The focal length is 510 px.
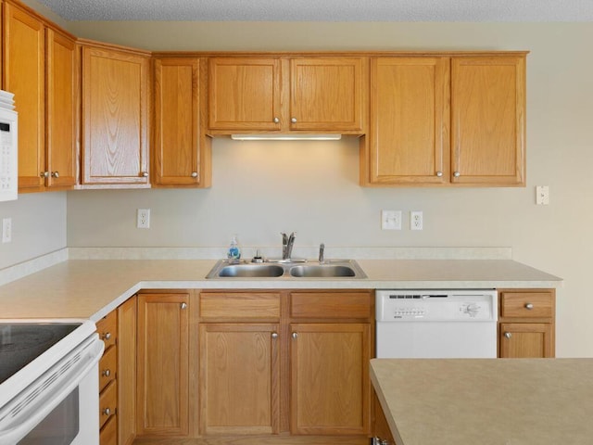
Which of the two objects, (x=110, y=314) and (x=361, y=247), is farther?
(x=361, y=247)

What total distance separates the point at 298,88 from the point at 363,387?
5.33 feet

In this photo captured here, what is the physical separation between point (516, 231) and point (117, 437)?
2517 millimetres

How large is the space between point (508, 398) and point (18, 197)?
2411 mm

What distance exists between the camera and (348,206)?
10.4 ft

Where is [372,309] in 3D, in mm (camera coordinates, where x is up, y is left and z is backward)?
(-434, -378, -2541)

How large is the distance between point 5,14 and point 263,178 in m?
1.60

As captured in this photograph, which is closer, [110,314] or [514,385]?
[514,385]

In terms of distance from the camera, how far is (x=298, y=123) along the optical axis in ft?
9.24

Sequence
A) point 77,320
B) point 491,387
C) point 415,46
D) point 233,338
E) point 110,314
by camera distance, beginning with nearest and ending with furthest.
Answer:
point 491,387 < point 77,320 < point 110,314 < point 233,338 < point 415,46

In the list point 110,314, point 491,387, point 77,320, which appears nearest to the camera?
point 491,387

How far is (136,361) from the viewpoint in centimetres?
253

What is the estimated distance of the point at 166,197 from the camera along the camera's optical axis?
10.3 feet

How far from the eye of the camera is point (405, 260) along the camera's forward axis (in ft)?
10.2

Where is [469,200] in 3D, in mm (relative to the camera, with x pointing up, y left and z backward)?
(136, -1077, -3164)

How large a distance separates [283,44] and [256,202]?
0.97 meters

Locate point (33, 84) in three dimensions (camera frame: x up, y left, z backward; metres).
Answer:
(0.58, 1.11, -2.15)

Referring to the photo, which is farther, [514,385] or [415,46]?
[415,46]

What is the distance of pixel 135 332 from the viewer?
2.52 meters

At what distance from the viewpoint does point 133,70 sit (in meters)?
2.77

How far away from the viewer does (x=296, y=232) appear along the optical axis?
3129mm

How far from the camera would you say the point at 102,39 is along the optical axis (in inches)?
122

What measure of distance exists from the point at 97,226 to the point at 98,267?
0.37 metres
